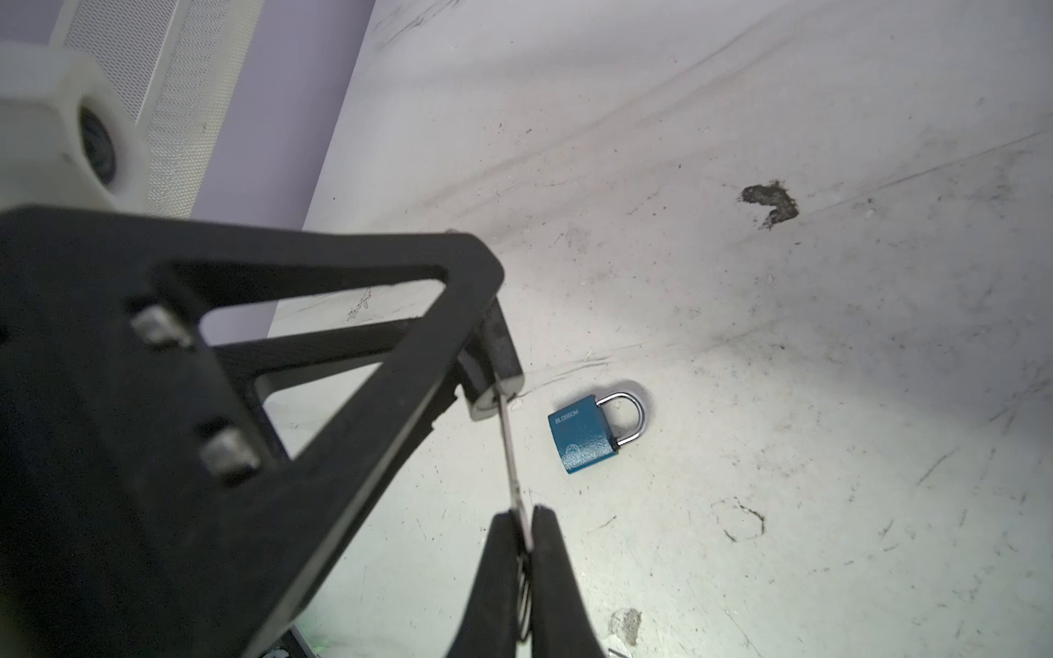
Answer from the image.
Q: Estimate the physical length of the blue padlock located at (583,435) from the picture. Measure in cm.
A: ~6.0 cm
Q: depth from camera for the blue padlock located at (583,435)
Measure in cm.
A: ~23.4 cm
